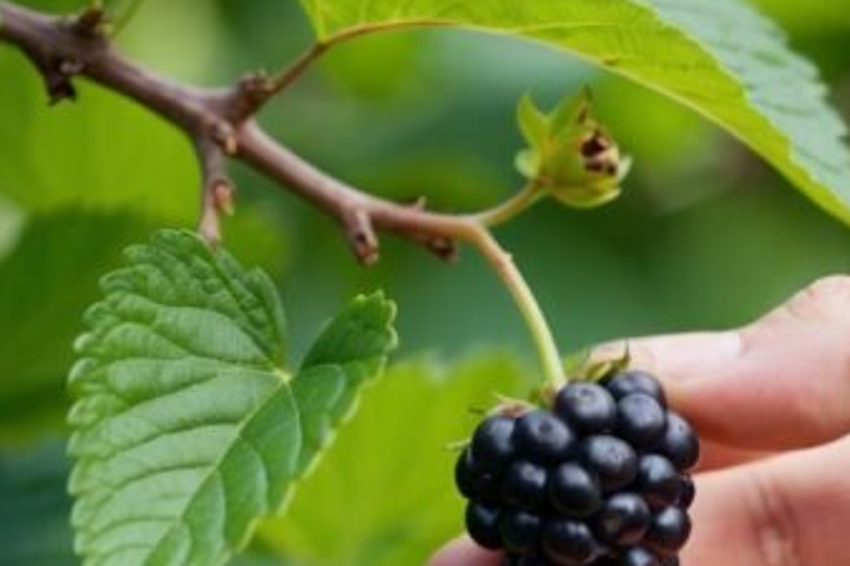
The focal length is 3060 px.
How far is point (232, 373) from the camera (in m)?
0.314
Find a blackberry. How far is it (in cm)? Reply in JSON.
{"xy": [584, 494], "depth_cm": 31.9}
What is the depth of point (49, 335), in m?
0.387
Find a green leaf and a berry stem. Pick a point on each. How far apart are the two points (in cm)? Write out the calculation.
Green leaf: at (579, 16), depth ≈ 31.7 cm
Berry stem: at (519, 298), depth ≈ 33.0 cm
Difference in the image plane ≈ 2.9 cm
Depth difference = 33.0 - 31.7 = 1.3 cm
Distance = √(difference in the image plane² + depth difference²) = √(2.9² + 1.3²) = 3.2 cm
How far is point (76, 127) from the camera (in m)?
0.412
